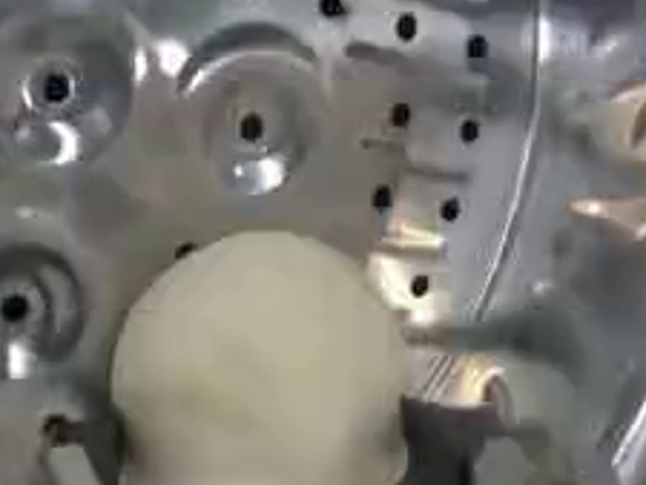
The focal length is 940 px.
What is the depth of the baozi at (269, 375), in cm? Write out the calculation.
Real span ~ 6.7 cm
Edges: (110, 375), (406, 375)
Span in pixels = 406 - 110 = 296 px
Depth = focal length * real span / span in pixels = 940 * 6.7 / 296 = 21.3 cm
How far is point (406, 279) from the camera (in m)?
0.26
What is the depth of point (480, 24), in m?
0.26
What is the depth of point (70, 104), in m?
0.21
